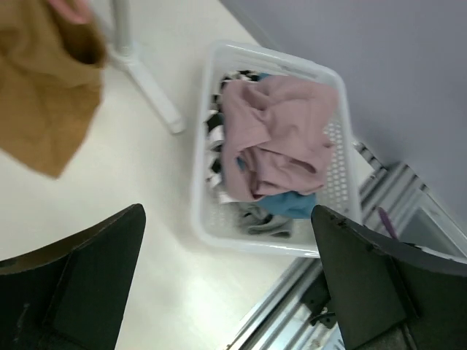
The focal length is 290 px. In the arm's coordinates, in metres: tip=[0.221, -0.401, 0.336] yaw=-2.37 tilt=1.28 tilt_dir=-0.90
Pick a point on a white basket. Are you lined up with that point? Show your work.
White basket: at (214, 220)
Going straight down, the gripper lands at: (167, 267)
Error right in the picture: about 0.068 m
Error up in the picture: about 0.077 m
Picture right, in the arm's axes = (cos(yaw), sin(yaw)) = (cos(-2.37), sin(-2.37)) = (-0.717, -0.697)
Picture up, in the arm's axes = (-sin(yaw), cos(yaw)) = (0.697, -0.717)
Move = error right * picture right + error up * picture up = 0.068 * (-0.717, -0.697) + 0.077 * (0.697, -0.717) = (0.005, -0.103) m
New position = tip + move = (0.221, -0.401) + (0.005, -0.103) = (0.226, -0.504) m
Length of the move = sqrt(0.005^2 + (-0.103)^2) = 0.103 m
Lined up (within 0.02 m)? 0.103 >= 0.02, so no
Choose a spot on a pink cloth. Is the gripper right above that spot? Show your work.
Pink cloth: at (278, 116)
Going straight down, the gripper lands at: (167, 267)
Error right in the picture: about 0.117 m
Error up in the picture: about 0.195 m
Picture right, in the arm's axes = (cos(yaw), sin(yaw)) = (cos(-2.37), sin(-2.37)) = (-0.717, -0.697)
Picture up, in the arm's axes = (-sin(yaw), cos(yaw)) = (0.697, -0.717)
Move = error right * picture right + error up * picture up = 0.117 * (-0.717, -0.697) + 0.195 * (0.697, -0.717) = (0.052, -0.221) m
New position = tip + move = (0.221, -0.401) + (0.052, -0.221) = (0.273, -0.622) m
Length of the move = sqrt(0.052^2 + (-0.221)^2) = 0.227 m
Lined up (within 0.02 m)? 0.227 >= 0.02, so no
